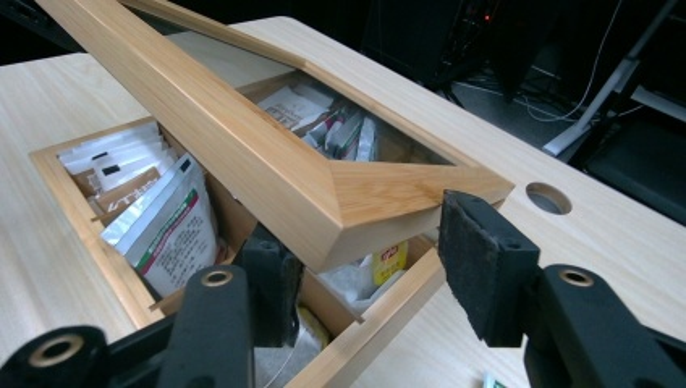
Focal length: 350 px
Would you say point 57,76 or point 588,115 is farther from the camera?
Point 588,115
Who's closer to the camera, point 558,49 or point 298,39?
Point 298,39
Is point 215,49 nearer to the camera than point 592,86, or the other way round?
Point 215,49
